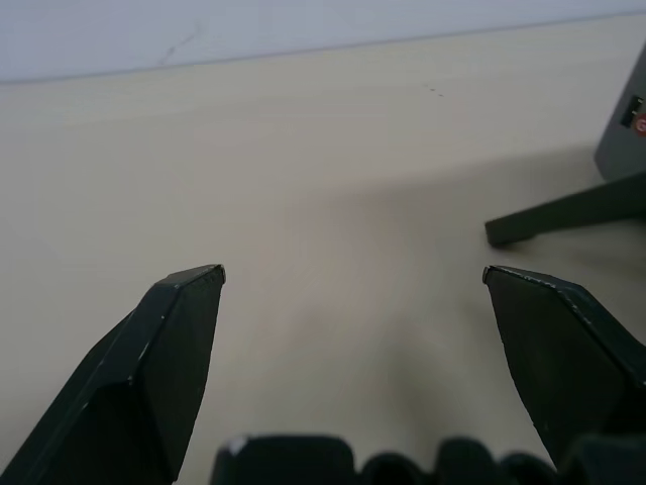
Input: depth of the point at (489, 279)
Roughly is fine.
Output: Around 10 centimetres.
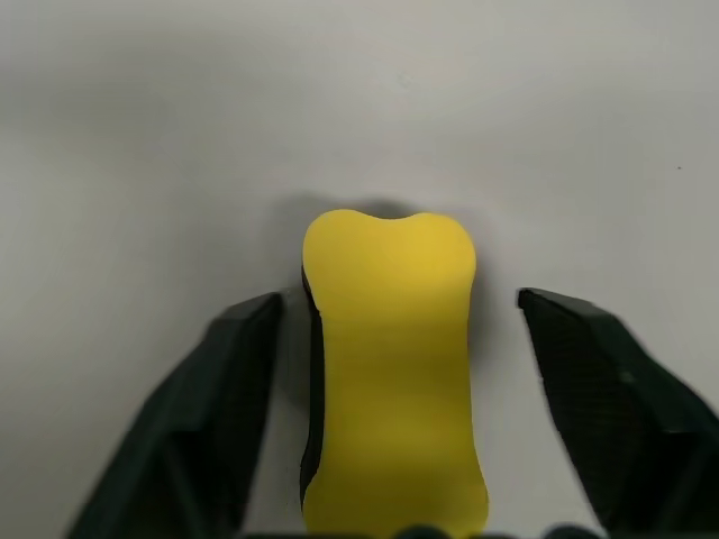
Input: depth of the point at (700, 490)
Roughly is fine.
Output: Around 6 centimetres.
